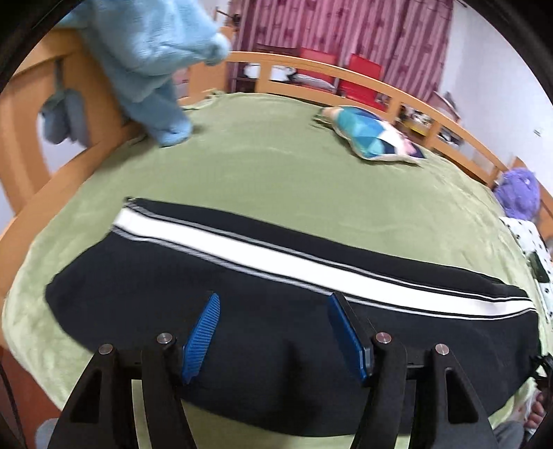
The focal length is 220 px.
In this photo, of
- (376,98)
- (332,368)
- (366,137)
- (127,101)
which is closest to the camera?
(332,368)

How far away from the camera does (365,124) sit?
59.2 cm

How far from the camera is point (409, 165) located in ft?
2.19

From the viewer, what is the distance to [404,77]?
1.66 metres

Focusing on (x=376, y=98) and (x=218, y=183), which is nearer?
(x=218, y=183)

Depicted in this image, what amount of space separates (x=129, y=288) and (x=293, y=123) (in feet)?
2.35

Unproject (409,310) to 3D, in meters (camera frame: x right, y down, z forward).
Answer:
(0.169, 0.106, 0.219)

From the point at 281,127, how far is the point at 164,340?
69.8cm

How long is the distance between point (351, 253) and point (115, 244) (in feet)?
1.03

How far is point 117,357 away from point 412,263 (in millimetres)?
355

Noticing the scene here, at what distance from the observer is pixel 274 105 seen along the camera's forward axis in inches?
32.99

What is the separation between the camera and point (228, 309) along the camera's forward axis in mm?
191

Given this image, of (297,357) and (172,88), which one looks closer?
(297,357)

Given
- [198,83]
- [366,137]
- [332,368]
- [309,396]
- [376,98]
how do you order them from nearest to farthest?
[309,396], [332,368], [366,137], [198,83], [376,98]

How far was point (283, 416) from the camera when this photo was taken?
121mm

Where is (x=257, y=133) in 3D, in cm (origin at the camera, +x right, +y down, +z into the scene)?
(-5.4, -26.9, 59.0)

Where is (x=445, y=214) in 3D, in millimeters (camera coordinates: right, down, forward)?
(482, -39, 475)

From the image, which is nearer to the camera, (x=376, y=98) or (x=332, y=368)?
(x=332, y=368)

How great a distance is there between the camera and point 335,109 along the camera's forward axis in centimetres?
68.3

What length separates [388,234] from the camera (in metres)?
0.35

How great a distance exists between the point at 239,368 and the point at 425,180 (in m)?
0.77

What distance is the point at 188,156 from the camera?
0.44 m

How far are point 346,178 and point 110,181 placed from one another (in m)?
0.52
